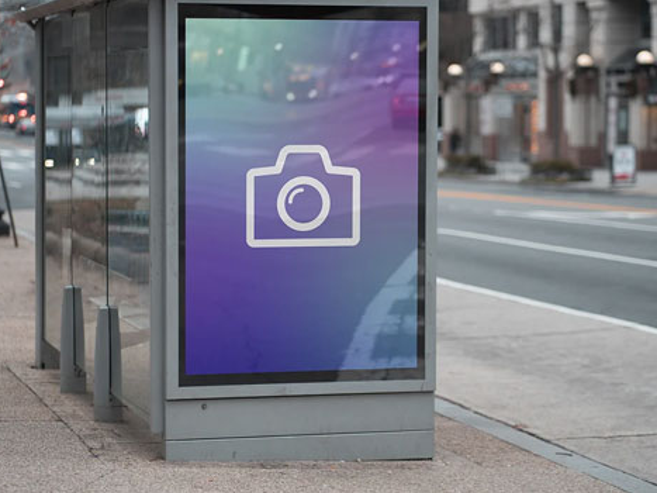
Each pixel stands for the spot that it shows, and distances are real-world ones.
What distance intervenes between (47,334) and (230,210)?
354 centimetres

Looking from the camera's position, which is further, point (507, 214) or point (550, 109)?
point (550, 109)

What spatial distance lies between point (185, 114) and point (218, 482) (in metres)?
1.86

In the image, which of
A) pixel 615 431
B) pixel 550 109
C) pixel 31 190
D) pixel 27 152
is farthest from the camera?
pixel 27 152

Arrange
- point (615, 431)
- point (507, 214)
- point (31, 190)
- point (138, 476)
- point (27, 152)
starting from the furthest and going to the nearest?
point (27, 152) → point (31, 190) → point (507, 214) → point (615, 431) → point (138, 476)

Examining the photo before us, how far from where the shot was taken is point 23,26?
1136 inches

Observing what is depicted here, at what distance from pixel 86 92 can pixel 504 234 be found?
1729cm

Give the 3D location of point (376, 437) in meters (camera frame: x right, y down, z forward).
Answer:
(0.26, 1.03, 7.78)

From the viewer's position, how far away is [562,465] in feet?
26.6

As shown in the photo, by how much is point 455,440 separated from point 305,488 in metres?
1.97

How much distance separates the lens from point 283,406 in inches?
299

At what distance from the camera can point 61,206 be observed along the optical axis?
9.88 metres

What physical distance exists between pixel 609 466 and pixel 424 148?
2.38 meters

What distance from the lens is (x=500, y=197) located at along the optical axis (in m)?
37.3

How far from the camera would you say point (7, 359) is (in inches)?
429

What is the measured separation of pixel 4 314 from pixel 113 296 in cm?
575

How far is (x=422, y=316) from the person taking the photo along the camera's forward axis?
25.5 ft

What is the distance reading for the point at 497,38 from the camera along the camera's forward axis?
64.4 meters

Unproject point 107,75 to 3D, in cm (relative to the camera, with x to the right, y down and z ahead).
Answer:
(-130, -101, 840)

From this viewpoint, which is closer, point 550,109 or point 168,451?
point 168,451

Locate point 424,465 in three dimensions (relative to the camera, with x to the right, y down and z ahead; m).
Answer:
(0.52, 1.18, 7.78)

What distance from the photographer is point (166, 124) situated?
7.28 metres

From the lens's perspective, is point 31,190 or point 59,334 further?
point 31,190
